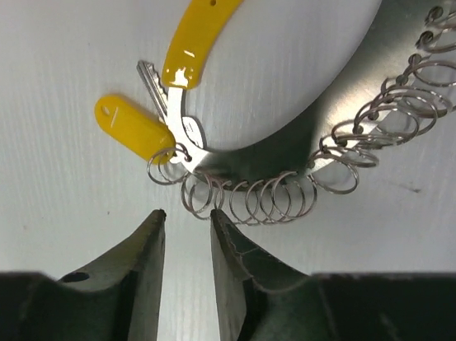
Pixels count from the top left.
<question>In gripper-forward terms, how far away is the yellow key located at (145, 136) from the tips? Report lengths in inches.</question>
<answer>1.6 in</answer>
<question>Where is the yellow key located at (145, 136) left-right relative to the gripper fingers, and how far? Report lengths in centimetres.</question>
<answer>Left by 2.2 cm</answer>
